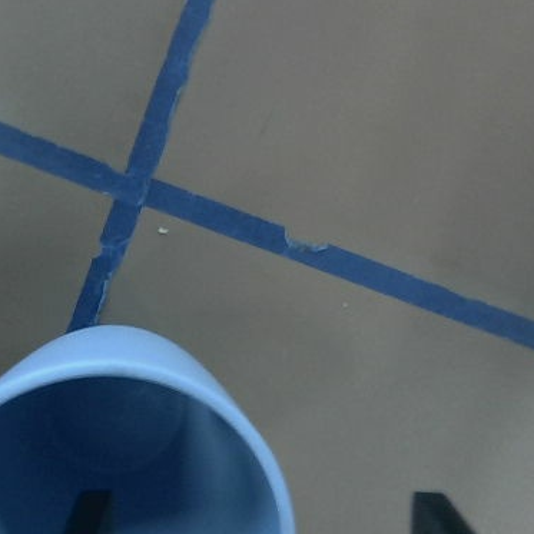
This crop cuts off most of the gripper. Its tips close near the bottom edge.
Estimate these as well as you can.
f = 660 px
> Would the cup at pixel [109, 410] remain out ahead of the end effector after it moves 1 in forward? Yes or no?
yes
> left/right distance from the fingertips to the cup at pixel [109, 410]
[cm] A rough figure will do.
For the cup at pixel [109, 410]: 5 cm left.
